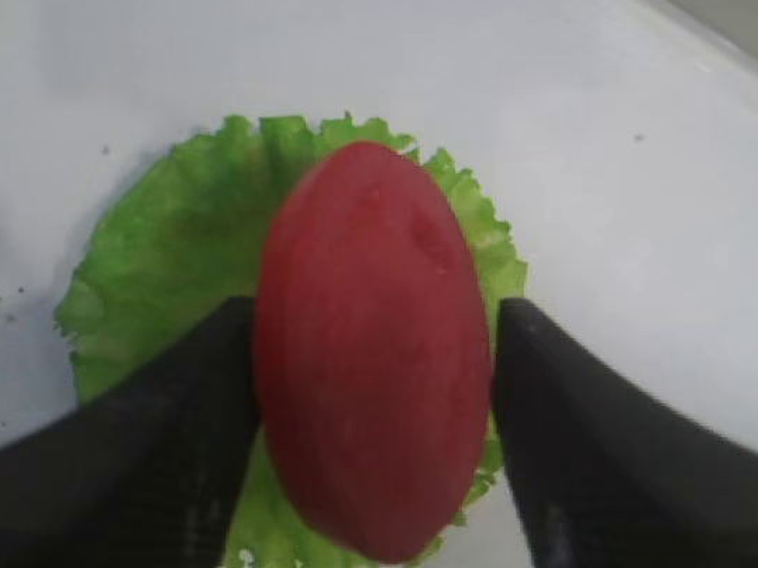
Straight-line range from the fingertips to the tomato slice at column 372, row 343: 9 millimeters.
